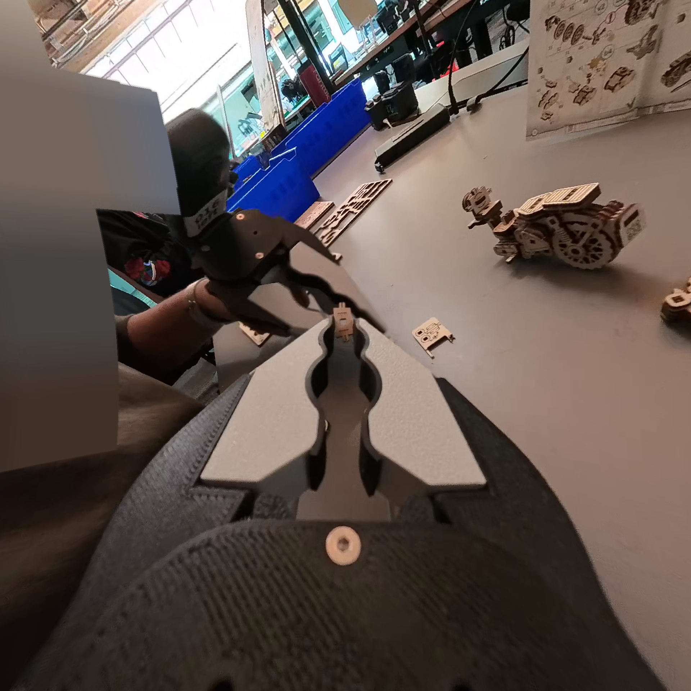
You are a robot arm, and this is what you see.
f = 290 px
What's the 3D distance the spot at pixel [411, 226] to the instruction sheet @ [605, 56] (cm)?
19.1
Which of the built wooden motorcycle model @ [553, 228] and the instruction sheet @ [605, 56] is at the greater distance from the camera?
instruction sheet
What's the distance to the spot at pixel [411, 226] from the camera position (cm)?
34.1
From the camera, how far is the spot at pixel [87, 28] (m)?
3.905
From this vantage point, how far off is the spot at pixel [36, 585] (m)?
0.176
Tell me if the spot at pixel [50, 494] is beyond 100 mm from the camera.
yes
